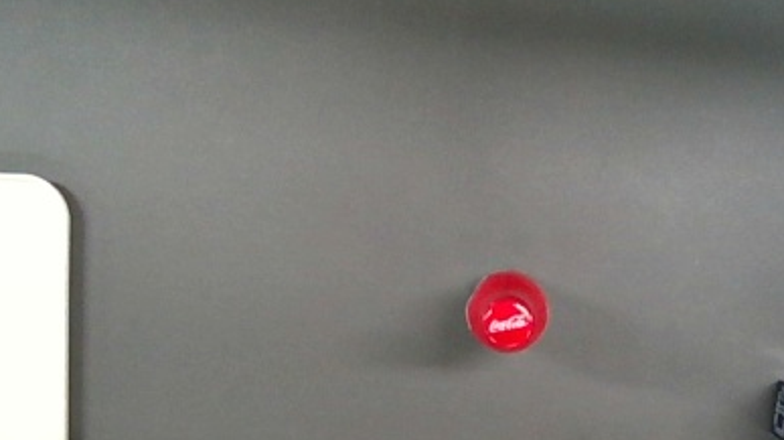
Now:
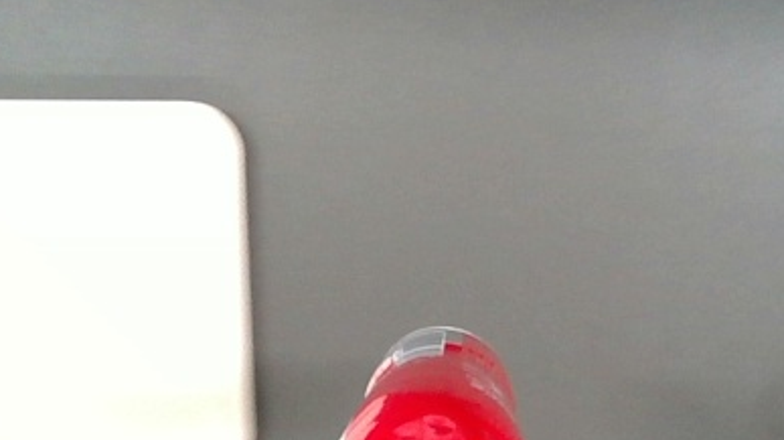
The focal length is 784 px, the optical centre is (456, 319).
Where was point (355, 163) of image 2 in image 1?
[173, 233]
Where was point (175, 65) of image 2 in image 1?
[23, 144]
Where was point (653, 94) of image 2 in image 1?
[431, 181]
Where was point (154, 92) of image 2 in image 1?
[5, 166]
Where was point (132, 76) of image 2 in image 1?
out of view
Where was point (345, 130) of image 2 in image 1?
[165, 204]
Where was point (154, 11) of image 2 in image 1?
[9, 98]
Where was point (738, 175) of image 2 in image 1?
[507, 254]
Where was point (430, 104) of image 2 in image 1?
[239, 184]
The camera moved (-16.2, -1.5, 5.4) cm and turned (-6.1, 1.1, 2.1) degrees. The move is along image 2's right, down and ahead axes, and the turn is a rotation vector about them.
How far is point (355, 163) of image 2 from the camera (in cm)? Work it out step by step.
Match in image 1: (173, 233)
Lens distortion: small
With the camera's turn undone = (173, 233) rotated by (6.1, -1.1, -2.1) degrees = (146, 157)
Shift in x = 146 - 355 = -209 px
Pixels from centre = 146 - 456 = -310 px
Depth = (focal length * move right - pixels from centre * move ahead) / shift = (784 * (-16.2) - (-310) * 5.4) / (-209) = (-12700.8 - (-1674)) / (-209) = -11026.8 / (-209) = 52.8 cm
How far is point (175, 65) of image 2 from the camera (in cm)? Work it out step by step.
Match in image 1: (23, 144)
Lens distortion: small
With the camera's turn undone = (23, 144) rotated by (6.1, -1.1, -2.1) degrees = (-18, 69)
Shift in x = -18 - 175 = -193 px
Pixels from centre = -18 - 456 = -474 px
Depth = (focal length * move right - pixels from centre * move ahead) / shift = (784 * (-16.2) - (-474) * 5.4) / (-193) = (-12700.8 - (-2559.6)) / (-193) = -10141.2 / (-193) = 52.5 cm
